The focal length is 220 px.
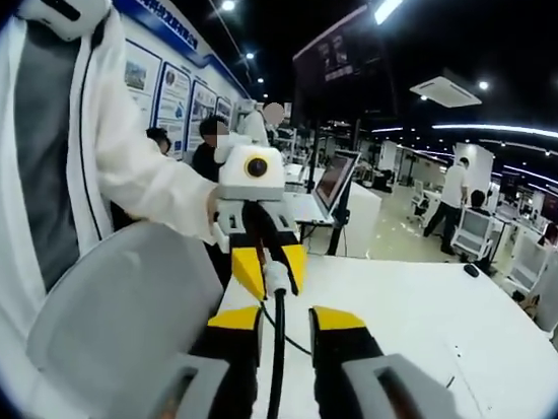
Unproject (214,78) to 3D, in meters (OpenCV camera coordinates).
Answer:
(-1.017, -2.027, 2.770)

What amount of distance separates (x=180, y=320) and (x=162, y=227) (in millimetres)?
185

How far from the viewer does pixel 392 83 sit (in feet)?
1.40

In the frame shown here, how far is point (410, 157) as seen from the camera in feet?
15.78

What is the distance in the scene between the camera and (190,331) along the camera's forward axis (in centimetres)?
35.8

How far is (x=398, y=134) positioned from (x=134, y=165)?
19.289ft

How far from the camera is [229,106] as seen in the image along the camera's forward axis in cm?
374.8

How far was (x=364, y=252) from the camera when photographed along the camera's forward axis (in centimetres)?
224.2

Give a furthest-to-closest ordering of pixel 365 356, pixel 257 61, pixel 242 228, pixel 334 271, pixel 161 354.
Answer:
pixel 257 61
pixel 334 271
pixel 161 354
pixel 242 228
pixel 365 356

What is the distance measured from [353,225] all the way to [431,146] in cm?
457.6

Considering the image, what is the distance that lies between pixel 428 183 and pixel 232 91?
5.17m

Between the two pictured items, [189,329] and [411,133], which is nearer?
[189,329]

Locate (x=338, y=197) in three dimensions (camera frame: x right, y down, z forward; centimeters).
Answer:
(19.2, -4.0, 67.7)

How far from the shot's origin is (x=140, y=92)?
1353mm

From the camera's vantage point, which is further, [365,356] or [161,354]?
[161,354]

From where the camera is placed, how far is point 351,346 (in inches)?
2.62

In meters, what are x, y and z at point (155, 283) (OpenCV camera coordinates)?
(-0.222, 0.131, 0.322)

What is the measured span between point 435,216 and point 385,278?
3351mm

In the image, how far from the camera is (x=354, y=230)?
2123 millimetres

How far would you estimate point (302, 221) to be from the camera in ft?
2.28

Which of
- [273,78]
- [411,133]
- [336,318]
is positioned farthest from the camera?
[411,133]

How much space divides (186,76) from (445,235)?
437.9 centimetres

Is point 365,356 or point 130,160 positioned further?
point 130,160
